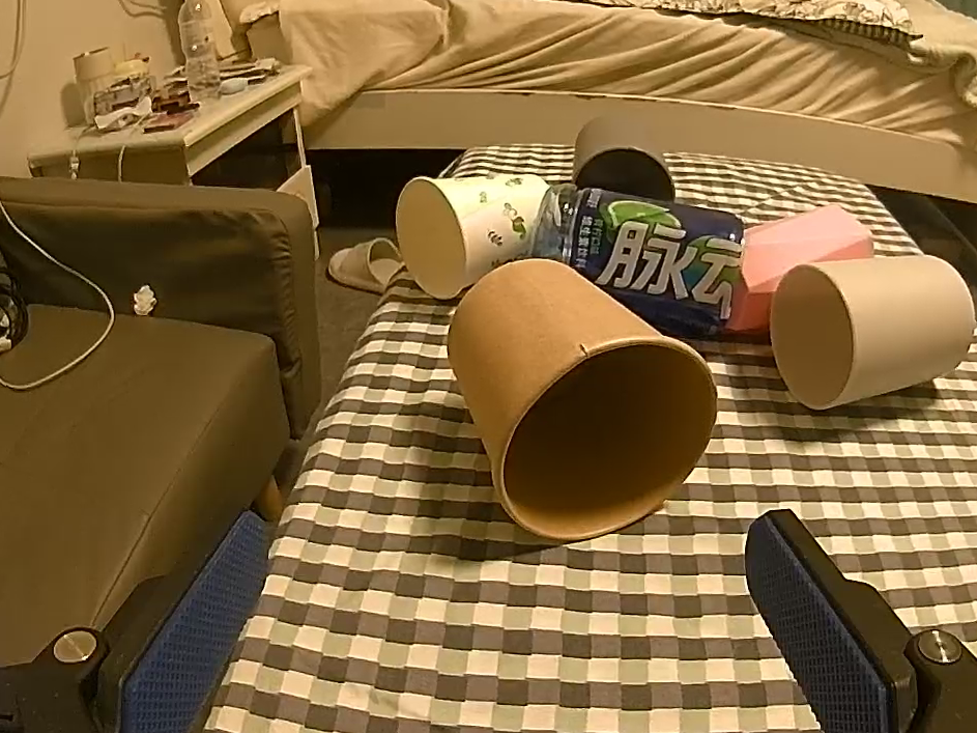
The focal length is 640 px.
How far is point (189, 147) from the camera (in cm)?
88.3
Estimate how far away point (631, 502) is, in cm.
24.9
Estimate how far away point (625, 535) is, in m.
0.239
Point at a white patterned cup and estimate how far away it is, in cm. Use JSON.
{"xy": [456, 225], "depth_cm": 33.7}
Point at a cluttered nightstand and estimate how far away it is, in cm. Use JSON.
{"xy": [220, 141], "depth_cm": 97.8}
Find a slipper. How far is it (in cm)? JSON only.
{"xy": [364, 268], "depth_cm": 135.7}
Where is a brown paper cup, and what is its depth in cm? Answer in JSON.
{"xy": [594, 413], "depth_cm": 27.6}
